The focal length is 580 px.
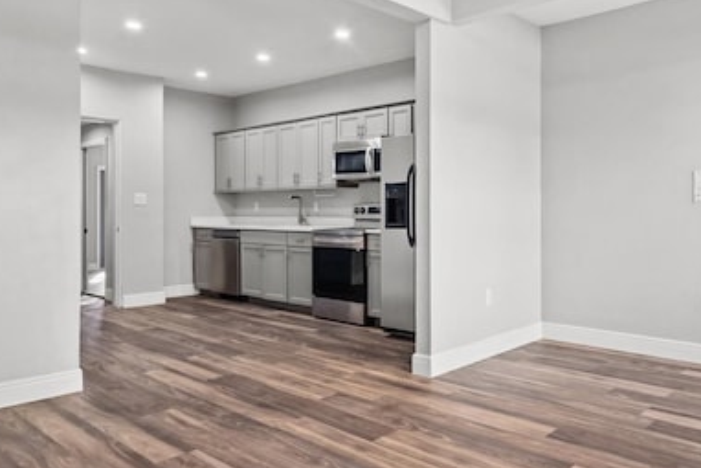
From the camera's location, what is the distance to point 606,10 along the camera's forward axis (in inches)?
170

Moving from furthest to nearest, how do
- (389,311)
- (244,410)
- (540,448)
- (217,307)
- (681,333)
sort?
(217,307), (389,311), (681,333), (244,410), (540,448)

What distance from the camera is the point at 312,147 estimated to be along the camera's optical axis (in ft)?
22.4

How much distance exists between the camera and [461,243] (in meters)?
4.11

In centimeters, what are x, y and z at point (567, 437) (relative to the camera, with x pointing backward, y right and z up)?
(-277, 106, -99)

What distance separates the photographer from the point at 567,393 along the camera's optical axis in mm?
3418

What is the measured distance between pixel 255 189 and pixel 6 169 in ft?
13.7

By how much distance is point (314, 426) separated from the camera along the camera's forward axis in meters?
3.04

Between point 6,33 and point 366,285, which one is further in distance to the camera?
point 366,285

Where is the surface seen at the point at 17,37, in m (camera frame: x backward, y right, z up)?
(-3.46, -1.87, 1.12)

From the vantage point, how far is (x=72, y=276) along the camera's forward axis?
370 centimetres

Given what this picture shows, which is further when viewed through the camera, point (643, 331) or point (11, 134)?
point (643, 331)

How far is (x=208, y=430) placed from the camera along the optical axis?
3.03m

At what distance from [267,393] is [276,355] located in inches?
37.2

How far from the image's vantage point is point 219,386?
12.4 feet

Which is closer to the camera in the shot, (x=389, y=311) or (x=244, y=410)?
(x=244, y=410)

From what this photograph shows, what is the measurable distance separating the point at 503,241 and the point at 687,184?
1411 mm

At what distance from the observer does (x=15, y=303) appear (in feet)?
11.5

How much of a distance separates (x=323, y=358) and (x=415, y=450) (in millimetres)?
1769

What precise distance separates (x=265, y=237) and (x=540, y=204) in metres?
3.22

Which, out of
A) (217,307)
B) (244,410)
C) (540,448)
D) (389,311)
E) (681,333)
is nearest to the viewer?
(540,448)

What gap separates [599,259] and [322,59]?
343cm

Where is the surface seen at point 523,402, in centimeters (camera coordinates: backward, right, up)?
(-330, 101, -97)
